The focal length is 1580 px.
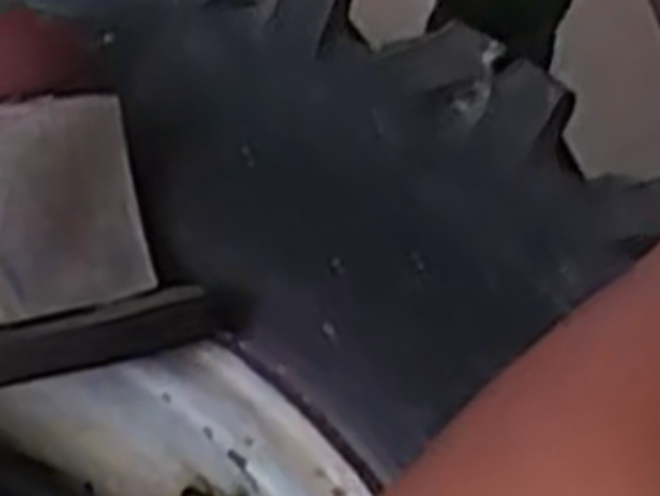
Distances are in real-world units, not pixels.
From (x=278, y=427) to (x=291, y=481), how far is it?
18 millimetres

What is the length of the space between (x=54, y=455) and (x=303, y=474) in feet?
0.31

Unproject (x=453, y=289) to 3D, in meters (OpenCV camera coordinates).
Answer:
(0.042, 0.014, 0.544)

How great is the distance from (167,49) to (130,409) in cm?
13.2

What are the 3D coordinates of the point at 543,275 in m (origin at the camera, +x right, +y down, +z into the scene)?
(0.072, 0.009, 0.545)

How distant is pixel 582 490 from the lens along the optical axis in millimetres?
338

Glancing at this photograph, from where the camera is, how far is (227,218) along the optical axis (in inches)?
21.29

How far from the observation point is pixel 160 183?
54.5 cm

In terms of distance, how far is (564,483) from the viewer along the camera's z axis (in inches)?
13.37

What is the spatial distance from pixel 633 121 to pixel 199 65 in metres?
0.42

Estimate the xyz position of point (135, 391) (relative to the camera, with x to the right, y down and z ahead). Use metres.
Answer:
(-0.068, 0.050, 0.546)

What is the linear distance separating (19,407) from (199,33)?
0.506 feet

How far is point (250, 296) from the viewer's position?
53.8 cm

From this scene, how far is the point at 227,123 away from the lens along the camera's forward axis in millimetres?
557

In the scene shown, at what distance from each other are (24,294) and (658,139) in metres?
0.51

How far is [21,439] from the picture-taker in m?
0.56

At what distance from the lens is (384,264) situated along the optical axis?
545 millimetres

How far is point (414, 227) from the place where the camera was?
0.56m
